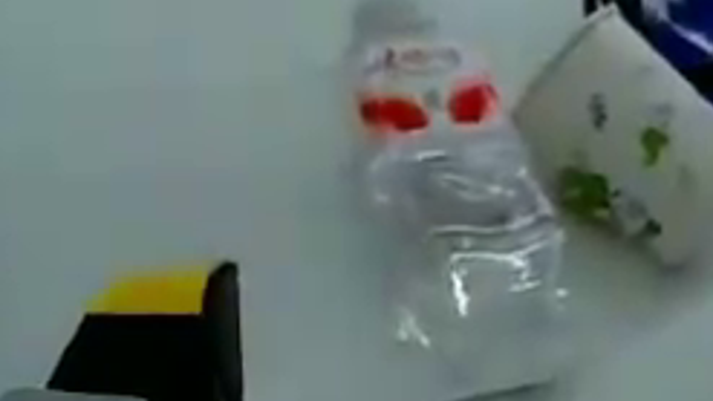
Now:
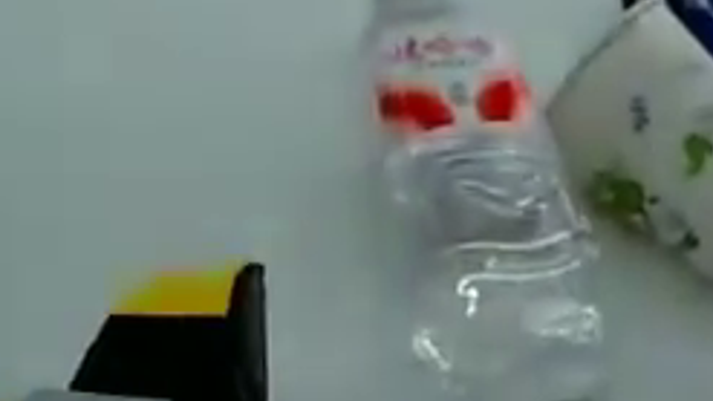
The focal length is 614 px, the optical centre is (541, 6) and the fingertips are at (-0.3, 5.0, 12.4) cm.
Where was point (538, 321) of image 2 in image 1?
[514, 305]
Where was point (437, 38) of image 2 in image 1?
[413, 51]
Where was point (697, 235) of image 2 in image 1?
[658, 222]
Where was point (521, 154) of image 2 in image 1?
[492, 150]
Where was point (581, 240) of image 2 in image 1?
[548, 224]
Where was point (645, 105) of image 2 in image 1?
[602, 102]
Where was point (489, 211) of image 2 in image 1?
[465, 199]
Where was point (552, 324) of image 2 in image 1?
[528, 307]
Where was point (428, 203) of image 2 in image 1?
[407, 199]
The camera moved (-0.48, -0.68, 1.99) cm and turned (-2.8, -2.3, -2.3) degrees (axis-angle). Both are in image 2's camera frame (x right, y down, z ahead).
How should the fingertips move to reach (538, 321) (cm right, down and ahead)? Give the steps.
Match in image 1: (514, 305)
Lens distortion: too large to triangulate
Depth by eye ≈ 13.1 cm
Right of the camera ≈ -0.1 cm
Down from the camera ≈ 7.4 cm
From the fingertips = (right, down, depth) - fingertips = (-0.1, 7.4, 13.1) - (-0.3, 5.0, 12.4) = (0.2, 2.4, 0.7) cm
Between the fingers? no
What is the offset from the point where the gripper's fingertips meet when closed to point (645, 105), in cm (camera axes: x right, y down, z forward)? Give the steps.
Match in image 1: (602, 102)
Lens distortion: small
Without the rotation = (602, 102) rotated by (2.8, 2.3, 2.3) degrees = (623, 75)
Shift in y = 75 - 105 = -30 px
Pixels from centre = 75 - 6 = 69 px
Depth = (focal length · move down - pixels from centre · move ahead) / shift = (614 · (-0.68) - 69 · 1.99) / (-30) = (-417.52 - 137.31) / (-30) = -554.83 / (-30) = 18.5 cm
Right of the camera = (x - centre x) · depth / focal length = (645 - 541) · 18.5 / 614 = 3.1 cm
Down from the camera = (y - centre y) · depth / focal length = (105 - 6) · 18.5 / 614 = 3.0 cm
From the fingertips = (right, down, depth) - fingertips = (3.1, 3.0, 18.5) - (-0.3, 5.0, 12.4) = (3.4, -2.0, 6.1) cm
Between the fingers? no
